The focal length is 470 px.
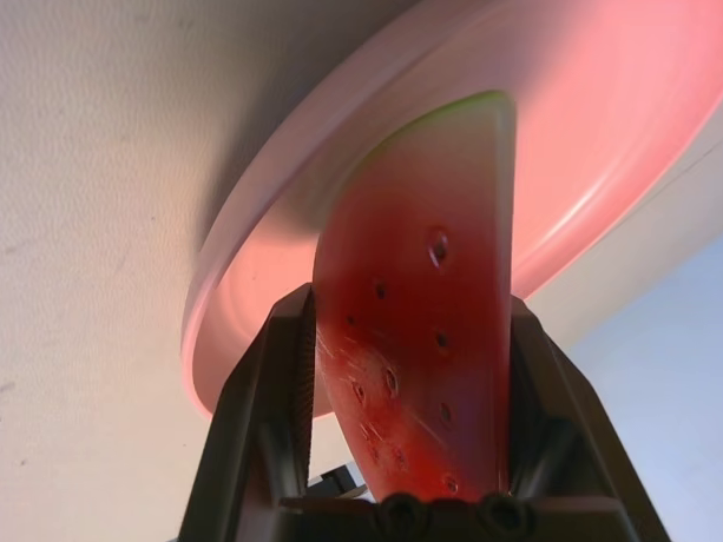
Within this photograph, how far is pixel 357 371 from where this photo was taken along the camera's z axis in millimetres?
117

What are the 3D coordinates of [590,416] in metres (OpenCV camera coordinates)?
(0.041, 0.026, 0.083)

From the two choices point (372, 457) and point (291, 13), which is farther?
point (372, 457)

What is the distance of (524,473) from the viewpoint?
0.298 feet

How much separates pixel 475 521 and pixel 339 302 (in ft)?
0.21

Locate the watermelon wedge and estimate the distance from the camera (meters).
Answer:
[424,306], 0.101 meters

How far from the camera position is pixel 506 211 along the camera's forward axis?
9.0cm

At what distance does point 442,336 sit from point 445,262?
0.053ft

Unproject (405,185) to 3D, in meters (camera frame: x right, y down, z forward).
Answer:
(0.009, -0.018, 0.100)

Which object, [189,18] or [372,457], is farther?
[372,457]

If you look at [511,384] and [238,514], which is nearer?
[238,514]

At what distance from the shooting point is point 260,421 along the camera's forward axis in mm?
81

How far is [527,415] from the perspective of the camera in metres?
0.09

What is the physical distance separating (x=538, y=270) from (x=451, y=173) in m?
0.16

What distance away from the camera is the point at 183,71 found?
0.09 m

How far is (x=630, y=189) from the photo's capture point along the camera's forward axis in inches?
7.98

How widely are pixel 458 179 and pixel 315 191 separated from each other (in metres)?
0.04

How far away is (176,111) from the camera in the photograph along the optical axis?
91 mm
